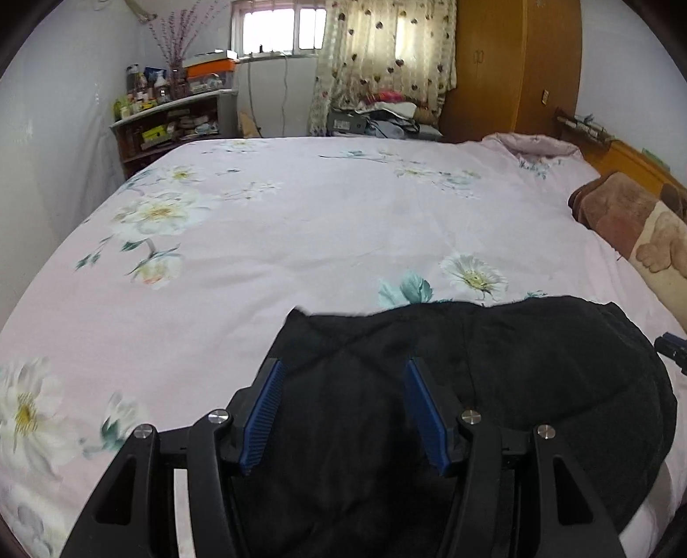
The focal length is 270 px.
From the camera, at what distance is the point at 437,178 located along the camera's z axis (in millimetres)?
646

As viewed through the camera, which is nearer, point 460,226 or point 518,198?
point 460,226

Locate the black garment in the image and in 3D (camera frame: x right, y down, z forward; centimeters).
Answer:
[500,378], at (9.1, 5.6, 12.8)

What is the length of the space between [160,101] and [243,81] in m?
0.553

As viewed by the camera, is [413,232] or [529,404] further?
[413,232]

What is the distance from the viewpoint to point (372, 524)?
0.272ft

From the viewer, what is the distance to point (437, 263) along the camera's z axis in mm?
367

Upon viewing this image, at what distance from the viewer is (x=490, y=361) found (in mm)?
138

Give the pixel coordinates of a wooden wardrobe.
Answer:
(518,58)

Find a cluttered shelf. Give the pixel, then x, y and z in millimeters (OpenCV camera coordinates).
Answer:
(171, 119), at (-1026, -979, 1171)

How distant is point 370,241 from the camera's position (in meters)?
0.391

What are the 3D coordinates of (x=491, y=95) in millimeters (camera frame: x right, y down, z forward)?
(835, -1059, 1101)

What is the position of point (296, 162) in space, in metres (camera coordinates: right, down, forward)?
(-0.122, -0.304, 0.651)

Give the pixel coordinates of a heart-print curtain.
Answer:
(382, 49)

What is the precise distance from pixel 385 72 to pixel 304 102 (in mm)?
592

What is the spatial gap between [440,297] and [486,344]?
0.571 feet

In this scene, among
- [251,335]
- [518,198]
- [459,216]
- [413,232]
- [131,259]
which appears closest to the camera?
[251,335]

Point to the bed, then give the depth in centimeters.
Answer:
(303, 238), 37.9 centimeters

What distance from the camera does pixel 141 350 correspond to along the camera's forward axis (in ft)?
0.674

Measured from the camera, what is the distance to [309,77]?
4.563 feet

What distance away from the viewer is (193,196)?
45.6 cm

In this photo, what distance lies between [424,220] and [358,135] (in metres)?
1.224
